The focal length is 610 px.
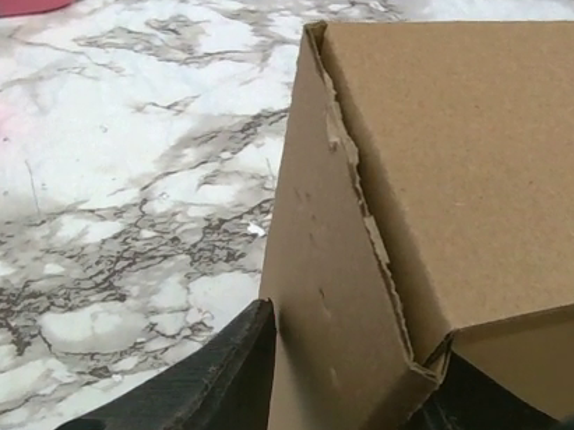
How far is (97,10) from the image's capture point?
36.5 cm

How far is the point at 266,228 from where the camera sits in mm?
294

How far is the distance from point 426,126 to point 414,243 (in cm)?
2.2

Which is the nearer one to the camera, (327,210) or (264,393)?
(327,210)

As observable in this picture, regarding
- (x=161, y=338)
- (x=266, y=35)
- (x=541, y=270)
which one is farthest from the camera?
(x=266, y=35)

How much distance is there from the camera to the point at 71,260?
0.27 metres

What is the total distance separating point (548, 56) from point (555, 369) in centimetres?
20.3

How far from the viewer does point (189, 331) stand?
0.26 m

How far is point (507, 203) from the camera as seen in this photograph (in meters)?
0.08

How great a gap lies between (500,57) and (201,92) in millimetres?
254

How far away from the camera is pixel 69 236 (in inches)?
10.94

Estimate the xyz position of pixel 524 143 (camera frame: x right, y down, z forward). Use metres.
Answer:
(0.037, -0.011, 0.090)

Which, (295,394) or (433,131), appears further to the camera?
(295,394)

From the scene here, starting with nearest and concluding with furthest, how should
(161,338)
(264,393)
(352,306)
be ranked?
1. (352,306)
2. (264,393)
3. (161,338)

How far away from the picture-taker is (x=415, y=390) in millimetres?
83

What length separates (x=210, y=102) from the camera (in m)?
0.34

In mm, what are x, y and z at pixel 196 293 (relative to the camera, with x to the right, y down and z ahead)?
(-39, 35, 270)

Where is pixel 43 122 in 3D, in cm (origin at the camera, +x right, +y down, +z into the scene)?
(-11.7, -4.5, 31.2)

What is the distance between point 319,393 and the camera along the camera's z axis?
0.397ft

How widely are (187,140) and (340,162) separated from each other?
0.23 metres

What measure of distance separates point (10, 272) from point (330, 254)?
0.665 feet

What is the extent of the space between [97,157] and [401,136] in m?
0.24
